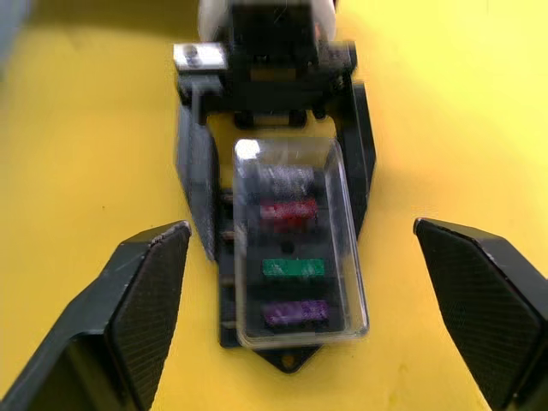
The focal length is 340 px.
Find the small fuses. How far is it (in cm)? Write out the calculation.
Pixel: (290, 265)
Opposite edges: (262, 268), (324, 268)
Size in pixels = 324 - 262 = 62 px
Real size ≈ 2.2 cm
Distance from the camera = focal length * real size / size in pixels = 340 * 2.2 / 62 = 12.1 cm
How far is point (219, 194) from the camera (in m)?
0.146
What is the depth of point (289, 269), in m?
0.120
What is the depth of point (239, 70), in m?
0.135
